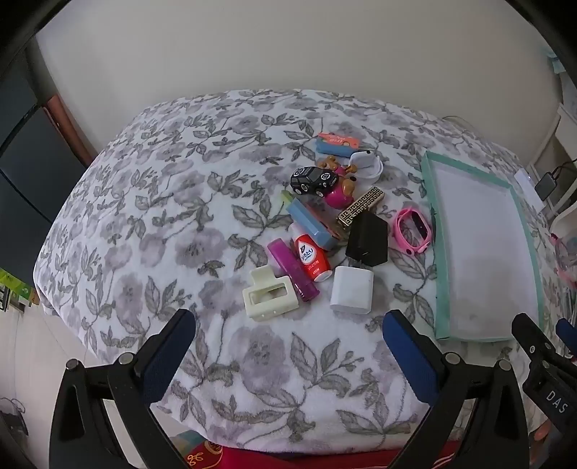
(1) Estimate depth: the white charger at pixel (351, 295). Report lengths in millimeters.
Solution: It's 208 mm away.
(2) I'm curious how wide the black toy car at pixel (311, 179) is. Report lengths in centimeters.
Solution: About 3.4 cm.
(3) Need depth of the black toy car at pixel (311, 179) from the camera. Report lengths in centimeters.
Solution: 26.3 cm, roughly.
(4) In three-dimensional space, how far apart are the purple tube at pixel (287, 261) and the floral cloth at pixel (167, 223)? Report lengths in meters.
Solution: Just about 0.196 m.
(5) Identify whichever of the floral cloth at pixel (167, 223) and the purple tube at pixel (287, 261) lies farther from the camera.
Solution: Looks like the floral cloth.
